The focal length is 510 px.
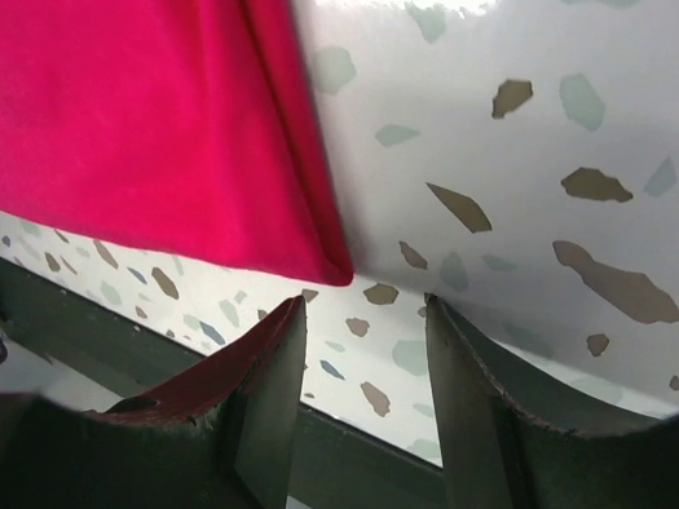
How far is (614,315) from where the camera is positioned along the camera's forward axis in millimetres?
117

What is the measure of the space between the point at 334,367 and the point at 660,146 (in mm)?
146

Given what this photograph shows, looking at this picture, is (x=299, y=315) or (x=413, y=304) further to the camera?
(x=413, y=304)

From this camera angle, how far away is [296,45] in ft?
0.39

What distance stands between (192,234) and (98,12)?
0.225 feet

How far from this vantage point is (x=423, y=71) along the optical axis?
10.5 centimetres

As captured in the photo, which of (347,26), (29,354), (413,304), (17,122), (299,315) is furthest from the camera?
(29,354)

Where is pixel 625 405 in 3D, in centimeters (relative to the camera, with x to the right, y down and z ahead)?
(7.7, 4.1, 13.2)

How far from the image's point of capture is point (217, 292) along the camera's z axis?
8.59 inches

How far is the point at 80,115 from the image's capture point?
0.555 feet

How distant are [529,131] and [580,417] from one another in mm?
73

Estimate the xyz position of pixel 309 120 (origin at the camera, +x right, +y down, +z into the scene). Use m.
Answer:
(-0.007, -0.034, 0.128)

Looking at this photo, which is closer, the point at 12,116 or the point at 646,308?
the point at 646,308

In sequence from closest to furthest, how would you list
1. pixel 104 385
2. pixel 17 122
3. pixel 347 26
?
pixel 347 26, pixel 17 122, pixel 104 385

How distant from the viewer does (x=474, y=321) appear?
14.4 cm

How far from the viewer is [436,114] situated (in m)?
0.11

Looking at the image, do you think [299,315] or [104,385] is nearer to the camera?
[299,315]

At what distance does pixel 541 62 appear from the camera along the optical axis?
0.297 ft

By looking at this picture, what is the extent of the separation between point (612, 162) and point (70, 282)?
1.008 feet

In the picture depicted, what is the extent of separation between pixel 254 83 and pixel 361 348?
102 millimetres

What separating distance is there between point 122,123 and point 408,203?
9.3 centimetres

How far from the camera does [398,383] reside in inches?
7.34

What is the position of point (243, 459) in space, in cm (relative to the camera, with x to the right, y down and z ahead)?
(-1.4, 3.0, 7.7)
